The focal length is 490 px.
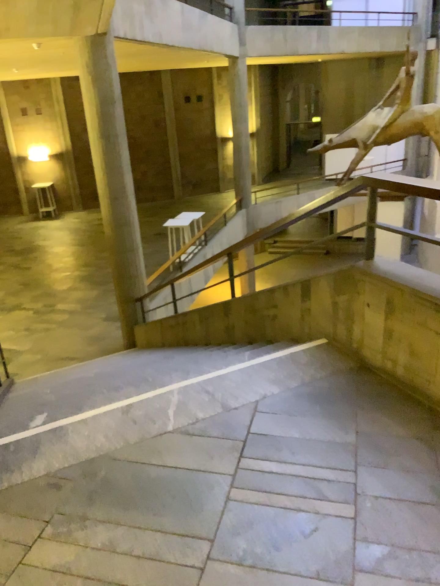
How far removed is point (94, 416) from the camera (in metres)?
2.31

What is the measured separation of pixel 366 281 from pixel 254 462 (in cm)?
106

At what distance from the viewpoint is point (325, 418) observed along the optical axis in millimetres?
2188

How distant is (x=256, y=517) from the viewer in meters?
1.71

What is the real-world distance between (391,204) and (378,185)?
0.13m

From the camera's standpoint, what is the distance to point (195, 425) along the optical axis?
7.25 ft

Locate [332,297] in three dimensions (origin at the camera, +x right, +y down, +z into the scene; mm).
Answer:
(638, 62, 2762)

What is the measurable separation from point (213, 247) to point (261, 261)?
61 cm

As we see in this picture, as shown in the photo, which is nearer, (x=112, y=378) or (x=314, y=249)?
(x=314, y=249)

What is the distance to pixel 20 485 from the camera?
1.94m

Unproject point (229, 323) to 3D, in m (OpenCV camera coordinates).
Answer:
(0.09, 0.31, 4.16)

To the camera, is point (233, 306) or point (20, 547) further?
point (233, 306)

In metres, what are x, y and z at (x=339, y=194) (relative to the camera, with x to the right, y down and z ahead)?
(0.67, -0.51, 2.72)

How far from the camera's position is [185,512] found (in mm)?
1744

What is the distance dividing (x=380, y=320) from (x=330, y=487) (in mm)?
905

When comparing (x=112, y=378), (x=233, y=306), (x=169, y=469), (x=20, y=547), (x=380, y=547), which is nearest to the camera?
(x=380, y=547)

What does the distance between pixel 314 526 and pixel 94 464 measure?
0.92m

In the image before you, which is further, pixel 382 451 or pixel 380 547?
pixel 382 451

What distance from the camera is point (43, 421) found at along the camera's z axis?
236 centimetres

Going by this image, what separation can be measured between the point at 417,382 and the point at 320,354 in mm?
585

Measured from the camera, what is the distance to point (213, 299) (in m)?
4.58

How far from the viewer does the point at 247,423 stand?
2.20 meters

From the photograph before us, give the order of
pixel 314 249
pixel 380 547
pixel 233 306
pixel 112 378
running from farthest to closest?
pixel 233 306 > pixel 112 378 > pixel 314 249 > pixel 380 547
